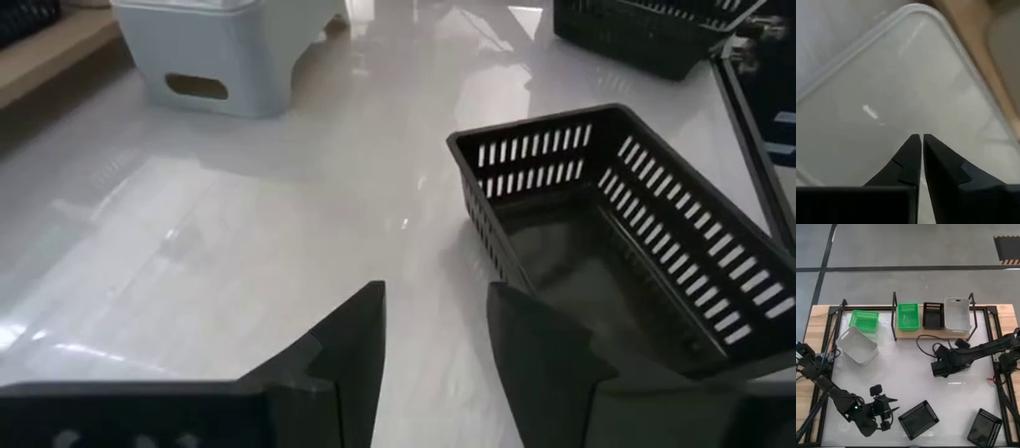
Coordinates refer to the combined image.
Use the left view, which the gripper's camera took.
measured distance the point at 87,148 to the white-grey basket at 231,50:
133 mm
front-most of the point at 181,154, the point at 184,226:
The point at 184,226
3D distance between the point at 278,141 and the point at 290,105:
50 mm
